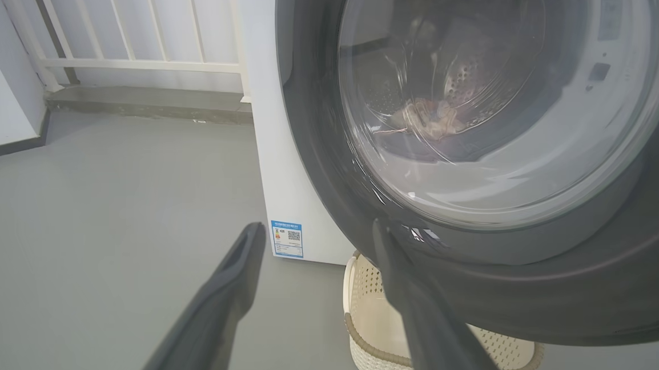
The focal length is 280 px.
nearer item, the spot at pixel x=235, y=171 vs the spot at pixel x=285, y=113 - The spot at pixel x=285, y=113.
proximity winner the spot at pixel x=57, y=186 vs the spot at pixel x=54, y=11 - The spot at pixel x=57, y=186.
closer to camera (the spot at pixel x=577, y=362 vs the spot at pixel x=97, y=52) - The spot at pixel x=577, y=362.
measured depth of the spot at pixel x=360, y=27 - 35.8 centimeters.
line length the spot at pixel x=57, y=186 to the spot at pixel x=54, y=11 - 78.4 centimeters.
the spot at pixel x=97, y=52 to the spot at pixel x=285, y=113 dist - 126.6 centimeters.
